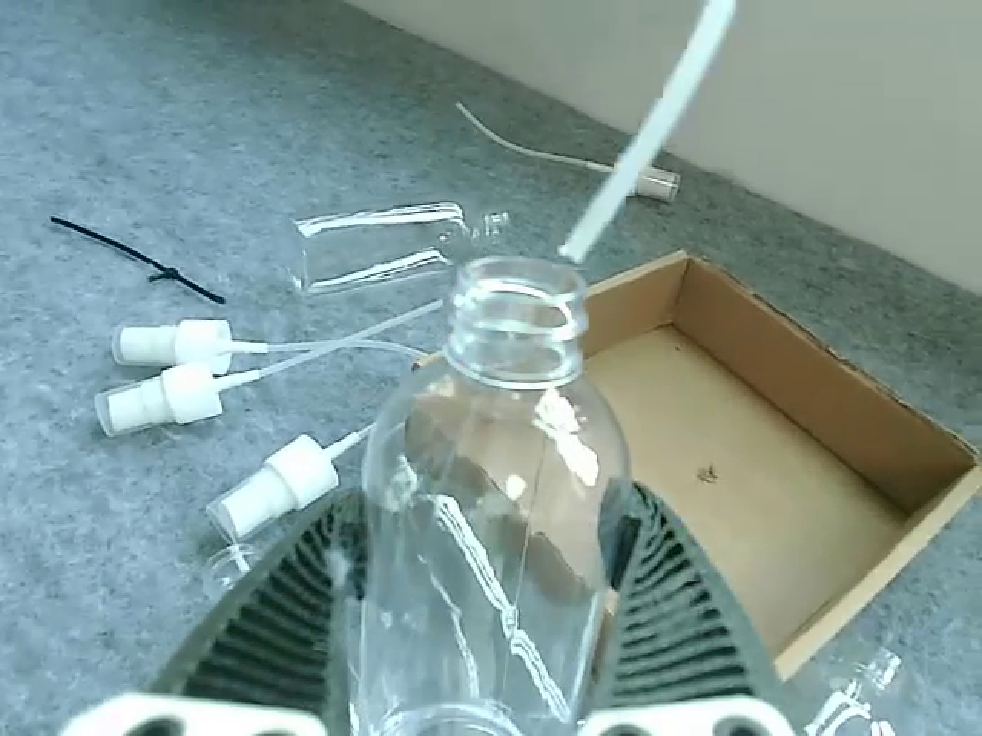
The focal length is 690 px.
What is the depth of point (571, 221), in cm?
40.5
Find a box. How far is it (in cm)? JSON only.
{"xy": [737, 446], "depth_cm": 29.9}
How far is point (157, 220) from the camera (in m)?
0.357
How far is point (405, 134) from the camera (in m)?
0.451
